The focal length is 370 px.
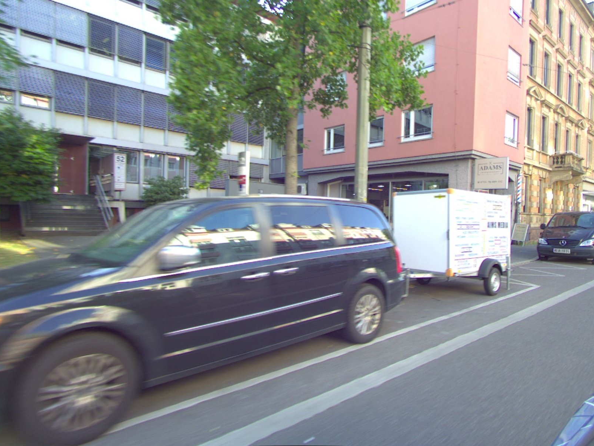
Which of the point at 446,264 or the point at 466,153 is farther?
the point at 466,153

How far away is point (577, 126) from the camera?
2577 centimetres

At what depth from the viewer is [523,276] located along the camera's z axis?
31.8ft

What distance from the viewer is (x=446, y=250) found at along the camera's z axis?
22.5 feet

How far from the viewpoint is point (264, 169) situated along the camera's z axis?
1077 inches

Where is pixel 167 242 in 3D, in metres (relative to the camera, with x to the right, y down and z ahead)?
(-1.02, 0.14, 2.91)

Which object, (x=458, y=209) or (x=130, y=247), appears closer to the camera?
(x=130, y=247)

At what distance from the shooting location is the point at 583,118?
25.9 m

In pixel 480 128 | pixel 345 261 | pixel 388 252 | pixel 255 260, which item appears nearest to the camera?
pixel 255 260

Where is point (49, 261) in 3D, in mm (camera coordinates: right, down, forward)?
(-2337, 345, 3508)

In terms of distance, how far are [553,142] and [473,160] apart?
35.5 feet

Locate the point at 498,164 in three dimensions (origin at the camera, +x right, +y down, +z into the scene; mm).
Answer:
(8283, -2325, 15075)

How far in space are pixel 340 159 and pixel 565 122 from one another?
15611 mm

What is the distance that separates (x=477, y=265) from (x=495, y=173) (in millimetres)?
9555

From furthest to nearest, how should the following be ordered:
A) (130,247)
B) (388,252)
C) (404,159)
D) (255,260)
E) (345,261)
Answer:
(404,159) > (388,252) > (345,261) > (255,260) > (130,247)

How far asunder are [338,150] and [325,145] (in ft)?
3.97

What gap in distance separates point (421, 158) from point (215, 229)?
15.8 metres

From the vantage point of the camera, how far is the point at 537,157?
20739mm

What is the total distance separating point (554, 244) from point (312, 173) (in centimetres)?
1373

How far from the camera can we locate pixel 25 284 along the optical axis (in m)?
2.62

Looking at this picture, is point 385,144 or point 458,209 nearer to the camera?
point 458,209

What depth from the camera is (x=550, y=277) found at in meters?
9.55

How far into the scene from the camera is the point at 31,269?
3.05m
